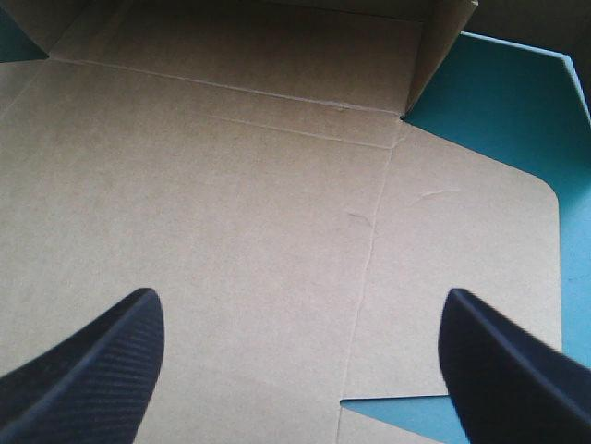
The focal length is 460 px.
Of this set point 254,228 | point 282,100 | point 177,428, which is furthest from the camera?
point 282,100

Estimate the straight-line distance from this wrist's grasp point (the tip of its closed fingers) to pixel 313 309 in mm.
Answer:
122

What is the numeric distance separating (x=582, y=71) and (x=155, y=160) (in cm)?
30.0

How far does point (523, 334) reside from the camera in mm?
94

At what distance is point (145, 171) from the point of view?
0.292 metres

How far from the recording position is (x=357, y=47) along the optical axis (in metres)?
0.342

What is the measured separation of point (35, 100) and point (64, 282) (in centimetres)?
14.7

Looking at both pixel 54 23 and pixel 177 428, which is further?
pixel 54 23

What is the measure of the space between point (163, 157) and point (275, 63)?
0.109 metres

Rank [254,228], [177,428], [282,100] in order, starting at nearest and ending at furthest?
[177,428] < [254,228] < [282,100]

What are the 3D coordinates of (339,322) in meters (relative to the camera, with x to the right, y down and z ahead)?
(0.023, 0.063, 0.237)

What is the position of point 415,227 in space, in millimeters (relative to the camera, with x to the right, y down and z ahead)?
(70, 15, 264)

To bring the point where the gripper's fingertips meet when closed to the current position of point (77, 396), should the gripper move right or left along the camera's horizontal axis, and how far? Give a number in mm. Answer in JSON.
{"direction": "left", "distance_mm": 38}

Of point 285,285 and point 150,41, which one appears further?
point 150,41

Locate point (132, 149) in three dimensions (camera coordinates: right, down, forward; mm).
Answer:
(-107, -34, 301)

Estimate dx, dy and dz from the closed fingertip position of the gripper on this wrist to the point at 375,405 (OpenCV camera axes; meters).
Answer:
(0.037, 0.065, 0.095)

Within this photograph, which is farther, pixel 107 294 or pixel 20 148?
pixel 20 148

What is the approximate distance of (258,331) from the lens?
237 mm

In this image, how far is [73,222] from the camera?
0.275 m

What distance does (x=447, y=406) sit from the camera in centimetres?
21.6

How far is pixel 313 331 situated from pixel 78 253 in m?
0.142

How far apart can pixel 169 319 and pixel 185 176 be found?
3.59 inches

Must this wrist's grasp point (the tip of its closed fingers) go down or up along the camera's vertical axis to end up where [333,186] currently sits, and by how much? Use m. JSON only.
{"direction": "up", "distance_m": 0.041}

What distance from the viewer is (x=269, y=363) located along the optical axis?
22.9 cm

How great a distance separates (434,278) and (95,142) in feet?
0.755

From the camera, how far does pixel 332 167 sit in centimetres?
28.7

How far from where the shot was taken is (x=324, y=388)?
0.222 meters
